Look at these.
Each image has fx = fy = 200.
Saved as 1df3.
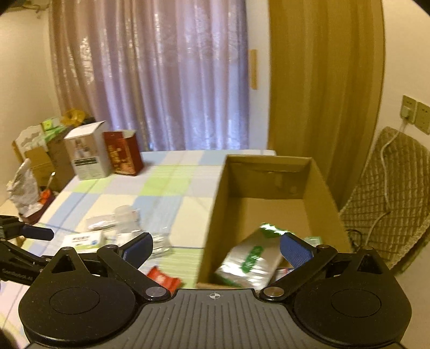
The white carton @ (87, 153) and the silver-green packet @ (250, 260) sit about 622 mm from each other.
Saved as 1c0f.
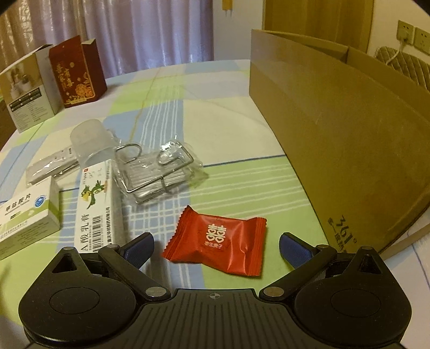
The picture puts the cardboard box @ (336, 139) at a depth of 123 mm.
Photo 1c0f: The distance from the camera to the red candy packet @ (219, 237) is 144 mm.
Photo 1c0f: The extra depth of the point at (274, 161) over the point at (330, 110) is 100 mm.
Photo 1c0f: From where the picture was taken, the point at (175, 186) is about 198 mm away.
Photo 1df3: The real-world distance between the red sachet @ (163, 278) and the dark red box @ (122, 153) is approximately 441 mm.
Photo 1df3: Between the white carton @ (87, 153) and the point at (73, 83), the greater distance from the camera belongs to the point at (73, 83).
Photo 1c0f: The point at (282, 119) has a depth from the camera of 218 mm.
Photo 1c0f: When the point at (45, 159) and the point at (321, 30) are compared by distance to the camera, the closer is the point at (45, 159).
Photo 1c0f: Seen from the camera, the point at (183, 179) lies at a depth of 199 mm.
